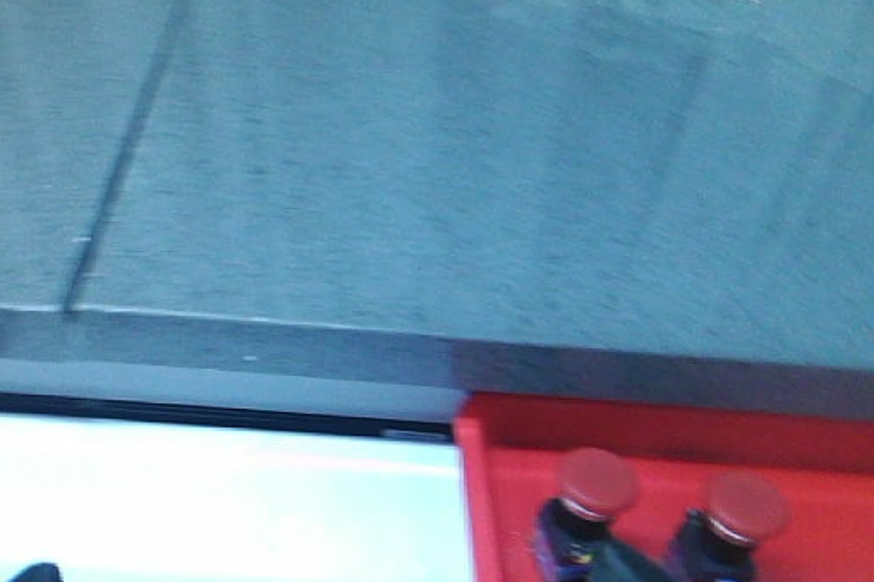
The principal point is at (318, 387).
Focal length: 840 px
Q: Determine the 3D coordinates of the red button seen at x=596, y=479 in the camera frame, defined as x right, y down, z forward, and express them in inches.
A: (5.1, 1.7, 15.7)
